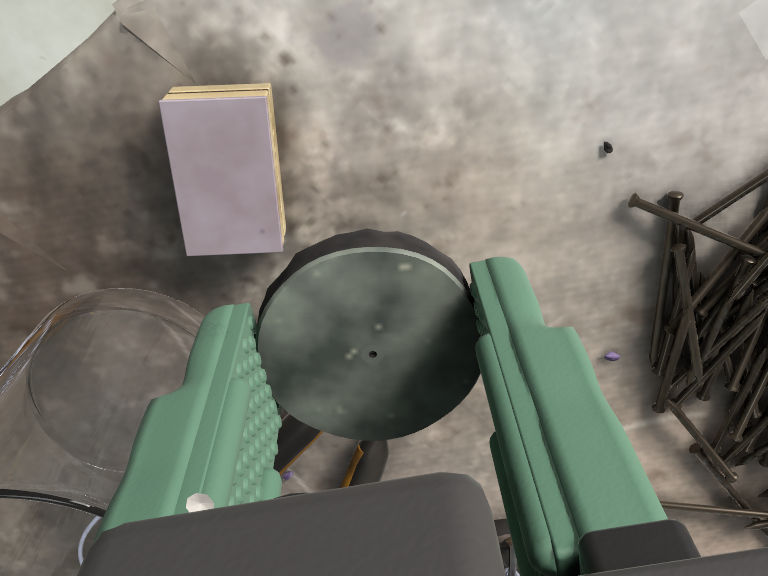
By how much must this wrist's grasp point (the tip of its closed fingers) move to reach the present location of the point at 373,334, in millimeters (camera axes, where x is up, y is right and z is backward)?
(1, 1, 9)

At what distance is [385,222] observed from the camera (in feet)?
0.721

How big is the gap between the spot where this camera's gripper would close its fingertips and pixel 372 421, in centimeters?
1.9

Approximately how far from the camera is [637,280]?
23.3 centimetres

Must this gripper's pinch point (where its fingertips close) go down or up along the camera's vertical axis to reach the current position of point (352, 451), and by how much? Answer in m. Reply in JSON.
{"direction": "down", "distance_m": 0.049}

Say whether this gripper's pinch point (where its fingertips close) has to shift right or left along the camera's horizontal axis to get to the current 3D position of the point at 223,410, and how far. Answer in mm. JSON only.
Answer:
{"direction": "left", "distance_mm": 24}

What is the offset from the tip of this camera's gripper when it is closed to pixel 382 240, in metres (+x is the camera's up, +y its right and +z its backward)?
(0.020, 0.003, 0.015)

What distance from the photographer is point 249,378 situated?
0.141m

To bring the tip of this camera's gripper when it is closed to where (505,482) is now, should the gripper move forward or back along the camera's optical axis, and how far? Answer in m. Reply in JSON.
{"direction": "back", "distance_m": 0.032}

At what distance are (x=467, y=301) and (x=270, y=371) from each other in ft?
0.144

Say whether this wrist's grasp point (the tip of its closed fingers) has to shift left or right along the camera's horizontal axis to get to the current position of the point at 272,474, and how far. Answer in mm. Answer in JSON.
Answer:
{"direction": "left", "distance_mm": 18}

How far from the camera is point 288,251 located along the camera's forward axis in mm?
223

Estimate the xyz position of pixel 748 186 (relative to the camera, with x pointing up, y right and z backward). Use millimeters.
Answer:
(30, 107, -213)

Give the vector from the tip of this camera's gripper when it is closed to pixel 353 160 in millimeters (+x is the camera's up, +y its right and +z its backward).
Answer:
(47, -6, -52)

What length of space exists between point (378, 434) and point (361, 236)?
4.7 cm

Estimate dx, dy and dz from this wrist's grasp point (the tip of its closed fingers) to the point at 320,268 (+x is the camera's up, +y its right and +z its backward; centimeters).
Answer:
(1.4, -0.9, 1.7)

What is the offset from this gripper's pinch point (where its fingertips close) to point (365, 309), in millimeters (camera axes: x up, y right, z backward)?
(6, -1, 12)

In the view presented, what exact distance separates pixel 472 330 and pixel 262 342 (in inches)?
1.70

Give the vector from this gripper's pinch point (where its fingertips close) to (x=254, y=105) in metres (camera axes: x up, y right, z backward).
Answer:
(0.057, -0.030, -0.027)

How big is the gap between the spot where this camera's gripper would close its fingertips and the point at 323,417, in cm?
2.1
